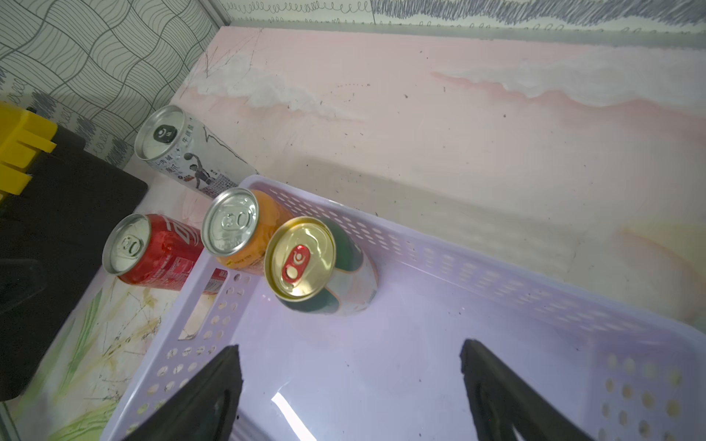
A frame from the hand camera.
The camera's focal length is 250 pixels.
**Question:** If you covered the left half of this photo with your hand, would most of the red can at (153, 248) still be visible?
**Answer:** No.

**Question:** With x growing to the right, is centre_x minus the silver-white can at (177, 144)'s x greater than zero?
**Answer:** Yes.

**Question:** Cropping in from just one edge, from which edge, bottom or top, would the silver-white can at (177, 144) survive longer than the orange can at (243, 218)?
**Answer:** Bottom.

